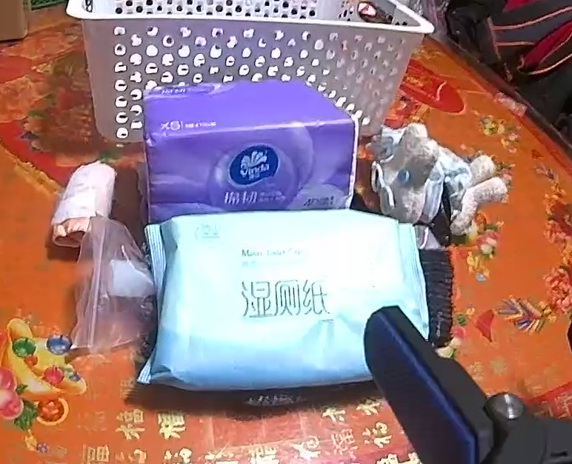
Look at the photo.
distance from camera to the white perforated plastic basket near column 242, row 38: 30.5 cm
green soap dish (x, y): not found
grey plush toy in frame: yes
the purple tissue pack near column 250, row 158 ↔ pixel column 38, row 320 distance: 15.3 cm
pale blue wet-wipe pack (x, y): column 283, row 303
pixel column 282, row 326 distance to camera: 21.1 cm
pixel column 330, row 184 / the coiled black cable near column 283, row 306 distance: no coiled black cable in view
